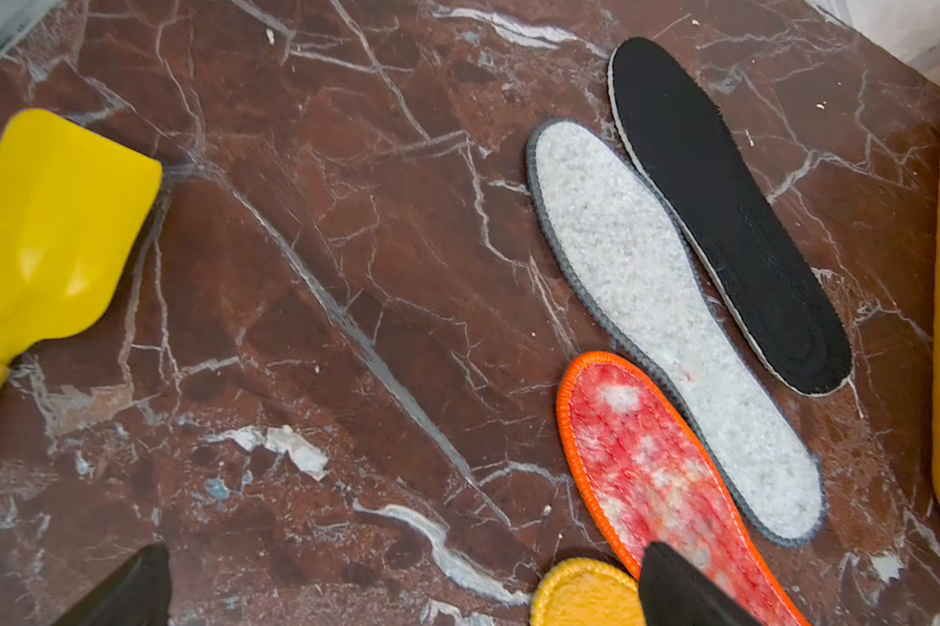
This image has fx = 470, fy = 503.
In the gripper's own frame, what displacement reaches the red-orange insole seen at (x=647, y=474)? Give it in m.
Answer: right 0.125, down 0.094, forward 0.116
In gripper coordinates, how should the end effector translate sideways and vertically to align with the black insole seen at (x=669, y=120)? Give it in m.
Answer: right 0.172, up 0.052
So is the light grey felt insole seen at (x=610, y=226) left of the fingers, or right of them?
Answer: right
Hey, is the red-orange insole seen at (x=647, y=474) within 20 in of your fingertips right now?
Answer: Yes.
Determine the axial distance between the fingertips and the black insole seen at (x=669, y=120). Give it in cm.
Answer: 25.9
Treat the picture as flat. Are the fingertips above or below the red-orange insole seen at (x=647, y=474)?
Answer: Below.
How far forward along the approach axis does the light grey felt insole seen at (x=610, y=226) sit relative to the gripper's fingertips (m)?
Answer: 0.201
